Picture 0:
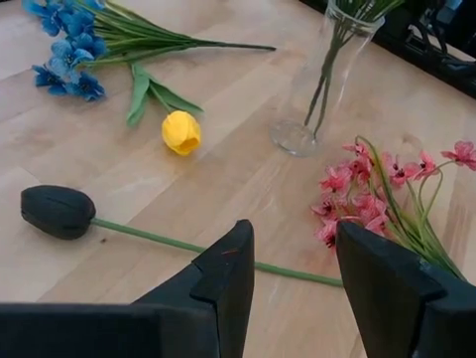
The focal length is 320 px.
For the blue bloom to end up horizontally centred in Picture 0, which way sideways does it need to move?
right

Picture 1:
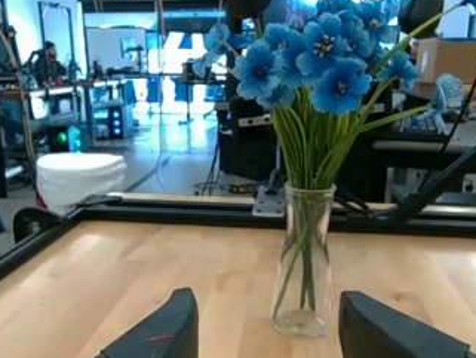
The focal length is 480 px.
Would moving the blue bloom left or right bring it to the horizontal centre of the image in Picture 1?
left

